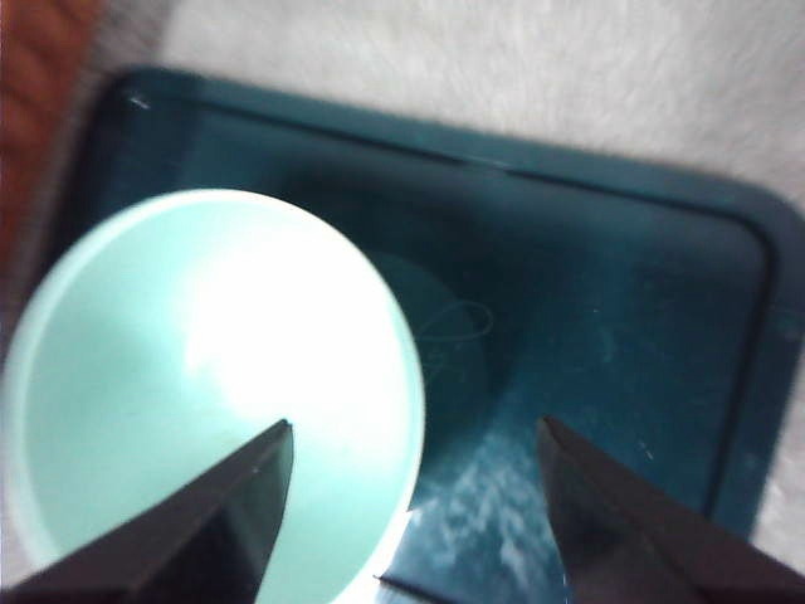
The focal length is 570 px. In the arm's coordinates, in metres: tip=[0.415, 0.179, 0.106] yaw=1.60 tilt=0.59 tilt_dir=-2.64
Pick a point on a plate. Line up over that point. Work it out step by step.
Plate: pixel (227, 365)
Going straight down, the gripper lands at: (428, 433)
Error right in the image ≈ -0.086 m
Error up in the image ≈ 0.018 m
Image right, in the arm's axes = (cos(yaw), sin(yaw)) = (cos(1.60), sin(1.60)) = (-0.029, 1.000)
Image up, in the arm's axes = (-sin(yaw), cos(yaw)) = (-1.000, -0.029)
Move = error right × image right + error up × image up = -0.086 × (-0.029, 1.000) + 0.018 × (-1.000, -0.029) = (-0.016, -0.087) m
Target = tip + move = (0.415, 0.179) + (-0.016, -0.087) = (0.399, 0.092) m
Length of the move = √((-0.016)² + (-0.087)²) = 0.088 m
Already lined up (within 0.02 m)? 0.088 ≥ 0.02, so no
